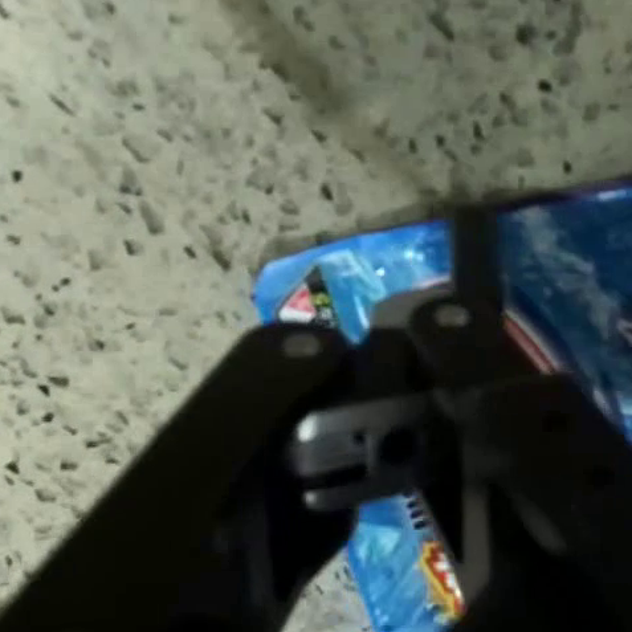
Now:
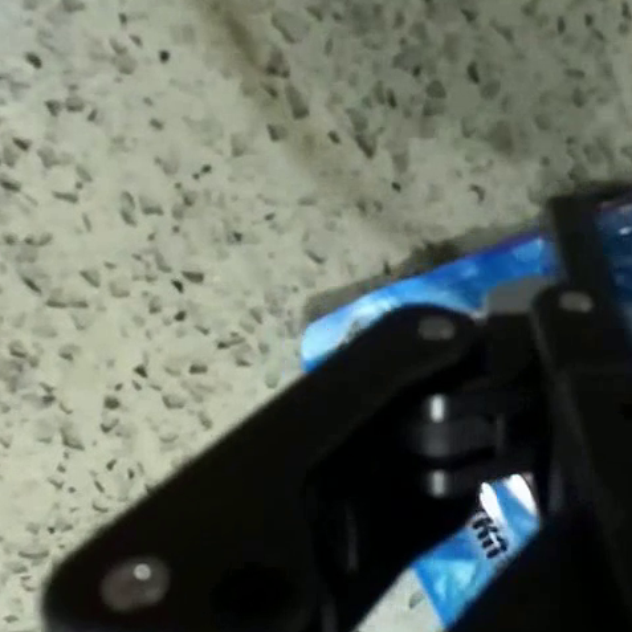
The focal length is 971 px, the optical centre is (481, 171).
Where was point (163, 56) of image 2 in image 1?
[19, 177]
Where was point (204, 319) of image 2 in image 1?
[73, 423]
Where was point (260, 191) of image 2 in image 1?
[122, 304]
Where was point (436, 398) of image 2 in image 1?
on the gripper
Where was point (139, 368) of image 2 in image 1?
[13, 467]
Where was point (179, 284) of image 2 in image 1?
[47, 390]
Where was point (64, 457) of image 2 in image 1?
out of view
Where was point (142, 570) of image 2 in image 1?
on the gripper
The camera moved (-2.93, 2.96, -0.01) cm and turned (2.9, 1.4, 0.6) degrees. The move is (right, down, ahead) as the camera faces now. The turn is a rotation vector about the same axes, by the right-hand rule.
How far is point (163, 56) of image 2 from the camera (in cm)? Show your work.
Match in image 1: (19, 177)
Lens distortion: small
Corrected for the turn = (19, 177) rotated by (-2.9, -1.4, -0.6) degrees = (-11, 232)
Parallax in y = 232 - 56 = 176 px
Pixels from centre = 232 - 171 = 61 px
Depth = (focal length × move down - pixels from centre × move ahead) / parallax = (971 × 2.96 - 61 × (-0.01)) / 176 = (2874.16 - (-0.61)) / 176 = 2874.77 / 176 = 16.3 cm
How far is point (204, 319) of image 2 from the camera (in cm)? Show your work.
Match in image 1: (73, 423)
Lens distortion: small
Corrected for the turn = (73, 423) rotated by (-2.9, -1.4, -0.6) degrees = (41, 484)
Parallax in y = 484 - 319 = 165 px
Pixels from centre = 484 - 171 = 313 px
Depth = (focal length × move down - pixels from centre × move ahead) / parallax = (971 × 2.96 - 313 × (-0.01)) / 165 = (2874.16 - (-3.13)) / 165 = 2877.29 / 165 = 17.4 cm
